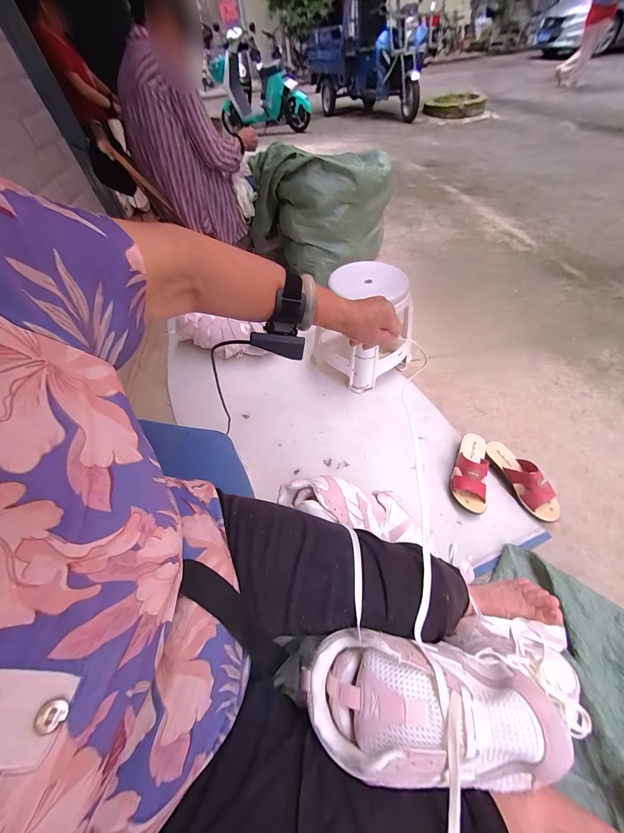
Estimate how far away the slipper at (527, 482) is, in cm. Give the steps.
Opposite edges: (496, 441), (553, 522)
Actual size across the view ≈ 26.2 cm
Size in pixels = √((553 − 496)² + (522 − 441)²) = 99 px
Focal length ≈ 290 px
Depth = focal length × actual size ÷ size in pixels = 290 × 26.2 ÷ 99 = 76.7 cm
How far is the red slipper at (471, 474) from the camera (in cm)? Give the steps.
Opposite edges: (472, 433), (466, 510)
Actual size across the view ≈ 20.7 cm
Size in pixels = √((472 − 466)² + (510 − 433)²) = 77 px
Depth = focal length × actual size ÷ size in pixels = 290 × 20.7 ÷ 77 = 78.0 cm
